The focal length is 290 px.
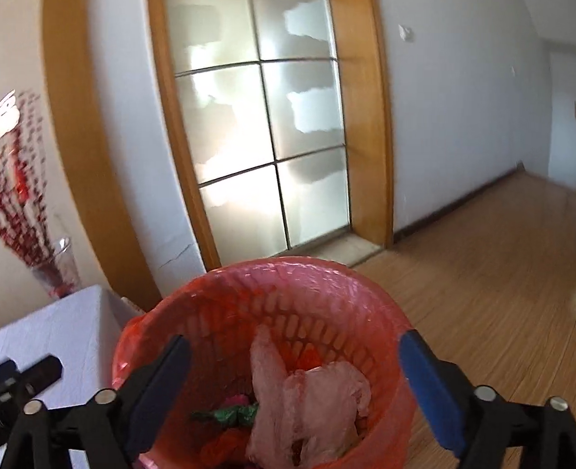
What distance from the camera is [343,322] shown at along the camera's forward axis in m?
0.34

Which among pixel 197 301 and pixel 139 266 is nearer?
pixel 197 301

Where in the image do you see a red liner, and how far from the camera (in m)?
[358,299], 0.303 m

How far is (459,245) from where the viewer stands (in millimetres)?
1555

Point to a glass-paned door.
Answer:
[259,129]

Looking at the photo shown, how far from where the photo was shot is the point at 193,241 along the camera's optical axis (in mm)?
1026

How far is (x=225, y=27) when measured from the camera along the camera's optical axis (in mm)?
1046

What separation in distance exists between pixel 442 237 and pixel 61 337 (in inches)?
73.89

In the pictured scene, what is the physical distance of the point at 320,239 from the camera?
1744 mm

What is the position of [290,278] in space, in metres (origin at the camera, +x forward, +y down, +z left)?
(0.359, 0.055, -0.003)

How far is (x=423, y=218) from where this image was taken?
1764mm

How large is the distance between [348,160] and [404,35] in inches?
32.19

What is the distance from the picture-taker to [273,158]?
4.639 ft

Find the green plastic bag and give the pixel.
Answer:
[228,415]

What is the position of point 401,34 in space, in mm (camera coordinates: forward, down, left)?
(1186, -1077, -585)

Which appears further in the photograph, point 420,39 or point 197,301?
point 420,39

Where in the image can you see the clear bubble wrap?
(306, 407)

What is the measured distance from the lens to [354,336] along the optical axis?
33.0 centimetres

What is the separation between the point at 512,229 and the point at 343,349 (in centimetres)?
198.8

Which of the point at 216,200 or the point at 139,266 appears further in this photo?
the point at 216,200

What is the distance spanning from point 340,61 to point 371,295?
1490 millimetres
